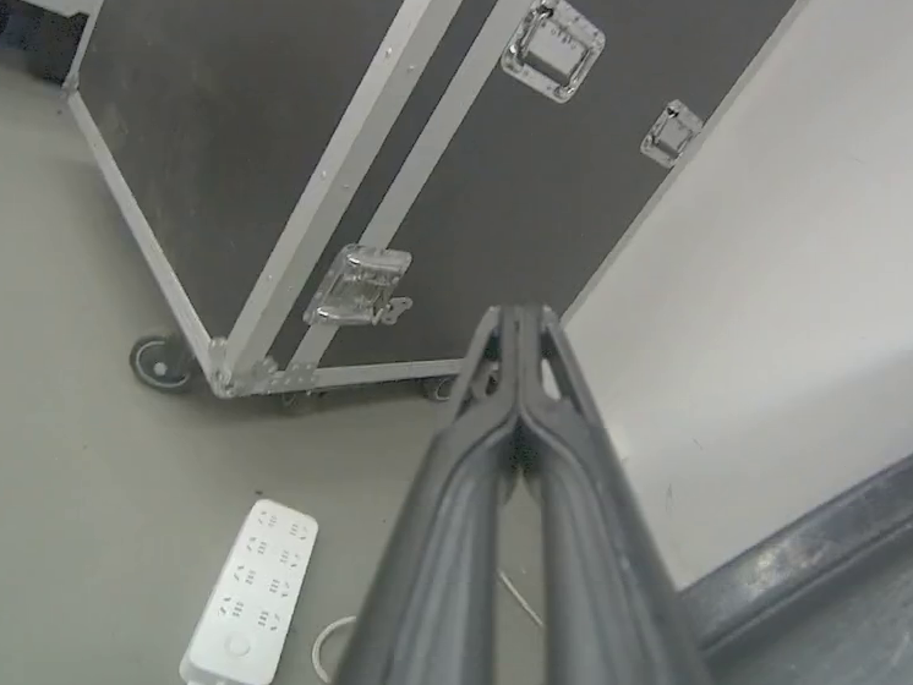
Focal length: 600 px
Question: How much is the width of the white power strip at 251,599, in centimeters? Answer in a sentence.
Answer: In reality, the white power strip at 251,599 is 9.4 centimeters wide.

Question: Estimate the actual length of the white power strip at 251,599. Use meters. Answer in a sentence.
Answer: In the real world, the longest dimension of the white power strip at 251,599 is about 0.233 meters.

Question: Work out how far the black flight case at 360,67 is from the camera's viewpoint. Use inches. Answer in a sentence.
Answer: From the lens, the black flight case at 360,67 is about 25.0 inches away.

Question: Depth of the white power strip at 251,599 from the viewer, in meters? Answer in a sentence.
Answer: Measured from the camera, the white power strip at 251,599 is 0.694 meters away.

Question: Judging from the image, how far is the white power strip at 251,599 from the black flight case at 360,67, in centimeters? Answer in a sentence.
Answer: Measured point to point, the white power strip at 251,599 and the black flight case at 360,67 are 62.4 centimeters apart.

